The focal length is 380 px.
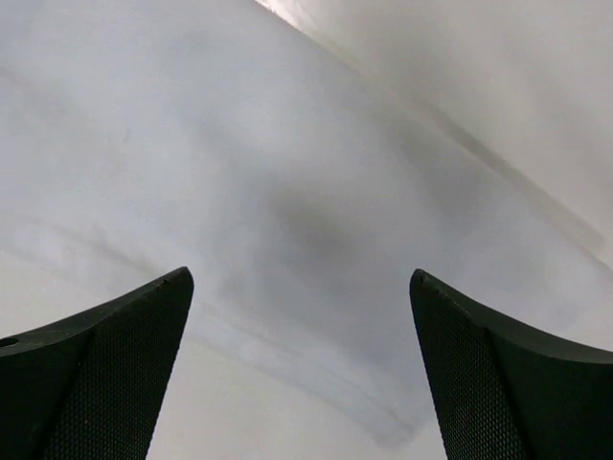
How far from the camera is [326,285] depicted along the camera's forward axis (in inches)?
8.83

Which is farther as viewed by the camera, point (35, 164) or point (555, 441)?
point (35, 164)

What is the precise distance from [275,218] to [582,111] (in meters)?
0.163

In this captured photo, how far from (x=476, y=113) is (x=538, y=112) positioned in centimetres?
3.1

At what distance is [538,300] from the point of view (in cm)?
22.8

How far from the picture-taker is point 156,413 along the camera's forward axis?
117 mm

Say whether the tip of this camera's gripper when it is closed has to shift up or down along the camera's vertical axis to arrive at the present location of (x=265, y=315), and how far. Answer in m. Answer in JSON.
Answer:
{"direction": "down", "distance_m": 0.036}

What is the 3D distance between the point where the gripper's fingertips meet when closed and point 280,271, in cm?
7.3

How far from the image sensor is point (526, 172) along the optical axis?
195 millimetres

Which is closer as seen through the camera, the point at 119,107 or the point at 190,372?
the point at 119,107

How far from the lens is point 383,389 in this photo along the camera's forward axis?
261mm

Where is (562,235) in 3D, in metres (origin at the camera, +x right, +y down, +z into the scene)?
(0.140, 0.004, 0.210)

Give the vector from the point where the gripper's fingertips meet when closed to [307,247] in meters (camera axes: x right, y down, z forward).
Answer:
(0.002, -0.007, 0.065)

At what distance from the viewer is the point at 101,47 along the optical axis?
0.571 feet

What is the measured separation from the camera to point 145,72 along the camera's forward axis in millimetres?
178

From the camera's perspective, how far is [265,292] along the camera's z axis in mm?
227

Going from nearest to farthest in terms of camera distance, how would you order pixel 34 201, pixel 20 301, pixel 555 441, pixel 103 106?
pixel 555 441, pixel 103 106, pixel 34 201, pixel 20 301

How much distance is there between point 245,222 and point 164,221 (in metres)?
0.046

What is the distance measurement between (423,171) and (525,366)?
0.141m

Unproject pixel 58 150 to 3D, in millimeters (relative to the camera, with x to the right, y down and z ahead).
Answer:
(-134, -40, 194)

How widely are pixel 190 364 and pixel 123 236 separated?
3.96 inches

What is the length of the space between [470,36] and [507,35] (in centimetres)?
1.6

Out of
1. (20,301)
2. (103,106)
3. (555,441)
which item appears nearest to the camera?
(555,441)

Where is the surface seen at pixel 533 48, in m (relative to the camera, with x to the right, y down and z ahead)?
(0.100, -0.082, 0.171)

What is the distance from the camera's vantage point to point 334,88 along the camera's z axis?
0.590 feet

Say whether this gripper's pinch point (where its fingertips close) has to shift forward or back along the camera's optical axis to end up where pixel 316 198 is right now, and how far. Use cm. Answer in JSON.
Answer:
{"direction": "forward", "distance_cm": 5.4}

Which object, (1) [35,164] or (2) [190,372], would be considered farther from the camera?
(2) [190,372]
